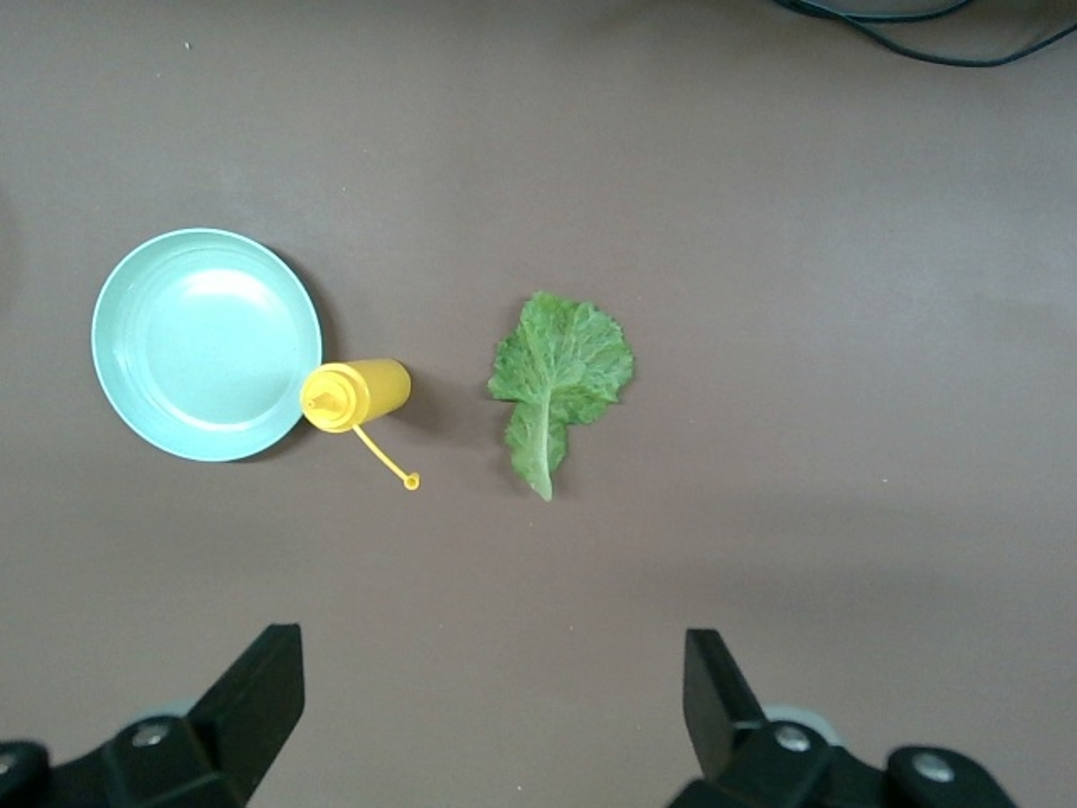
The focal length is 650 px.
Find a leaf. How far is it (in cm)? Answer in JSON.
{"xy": [562, 366], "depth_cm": 55.4}
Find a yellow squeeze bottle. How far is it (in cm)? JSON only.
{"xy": [345, 394], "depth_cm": 42.7}
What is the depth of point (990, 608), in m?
0.591
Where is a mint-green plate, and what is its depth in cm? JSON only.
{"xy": [207, 335], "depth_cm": 56.9}
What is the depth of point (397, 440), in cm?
58.4
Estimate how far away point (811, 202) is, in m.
0.555
